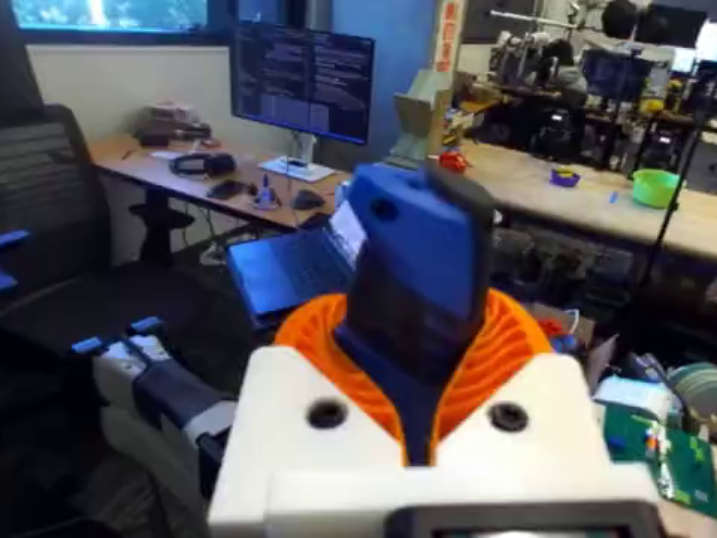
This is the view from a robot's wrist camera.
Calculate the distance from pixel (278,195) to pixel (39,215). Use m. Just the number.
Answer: 0.72
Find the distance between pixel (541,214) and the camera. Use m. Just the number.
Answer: 1.99
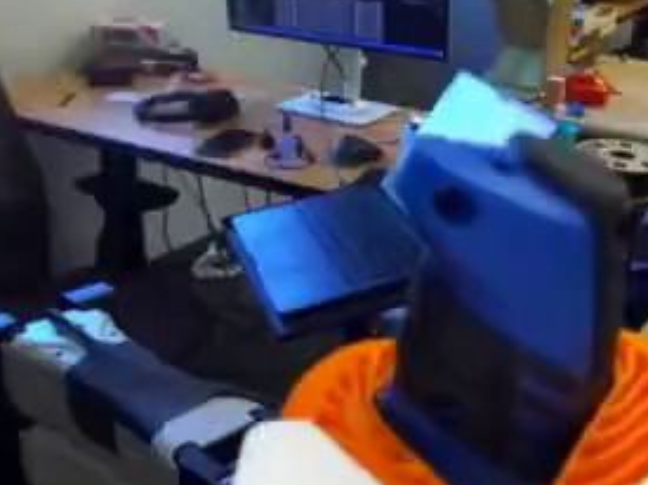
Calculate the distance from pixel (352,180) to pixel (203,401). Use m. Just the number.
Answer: 1.20
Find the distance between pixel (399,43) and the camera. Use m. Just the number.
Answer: 1.87
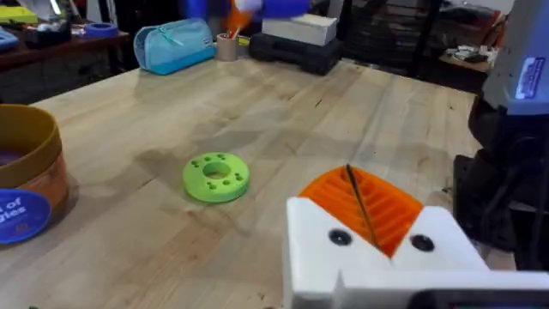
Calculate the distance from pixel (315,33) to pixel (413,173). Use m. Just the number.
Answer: 0.52
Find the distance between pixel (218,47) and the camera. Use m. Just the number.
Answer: 0.85
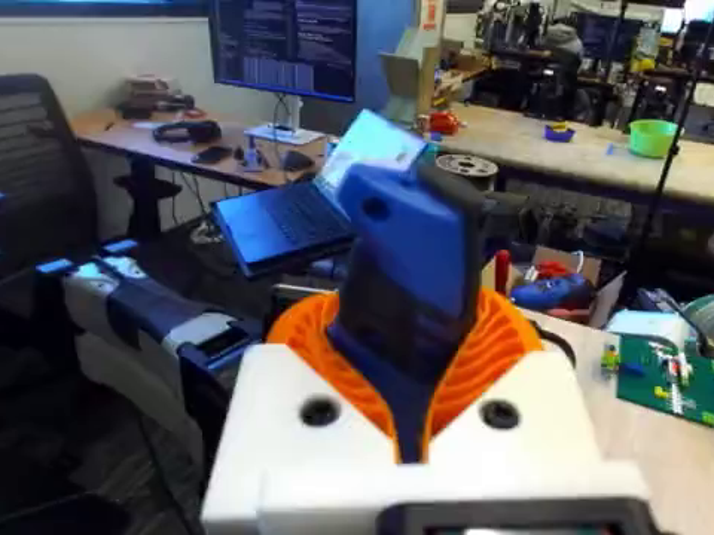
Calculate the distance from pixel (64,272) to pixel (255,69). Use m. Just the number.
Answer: 1.58
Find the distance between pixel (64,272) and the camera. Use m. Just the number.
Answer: 0.51
